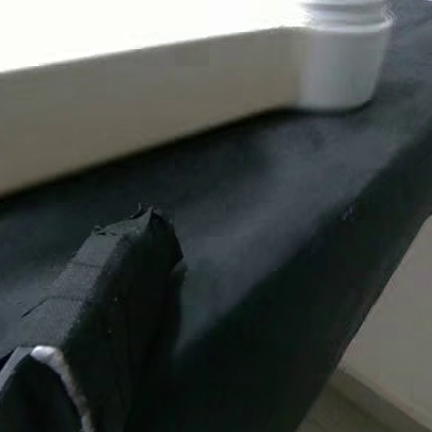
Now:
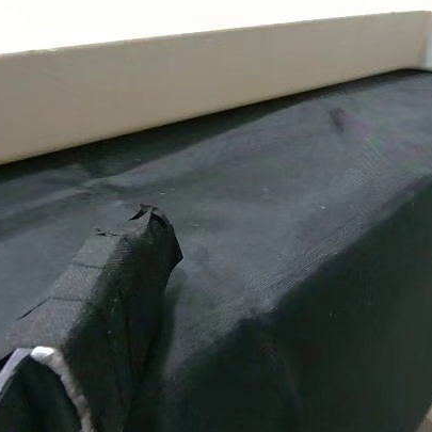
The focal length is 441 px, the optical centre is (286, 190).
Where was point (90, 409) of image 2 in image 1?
on the gripper
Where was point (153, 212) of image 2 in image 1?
on the gripper
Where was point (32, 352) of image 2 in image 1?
on the gripper
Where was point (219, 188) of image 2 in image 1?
hidden
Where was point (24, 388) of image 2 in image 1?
on the gripper
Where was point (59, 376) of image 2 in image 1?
on the gripper
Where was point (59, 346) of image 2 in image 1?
on the gripper
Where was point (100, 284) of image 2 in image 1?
on the gripper
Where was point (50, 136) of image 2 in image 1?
out of view
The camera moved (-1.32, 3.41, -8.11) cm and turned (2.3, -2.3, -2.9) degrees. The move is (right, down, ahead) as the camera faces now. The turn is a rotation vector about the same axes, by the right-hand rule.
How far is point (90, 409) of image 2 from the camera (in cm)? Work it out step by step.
Match in image 1: it moves with the camera, so can't triangulate
Depth ≈ 6.5 cm
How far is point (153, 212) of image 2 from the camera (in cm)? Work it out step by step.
Match in image 1: it moves with the camera, so can't triangulate
Depth ≈ 9.5 cm
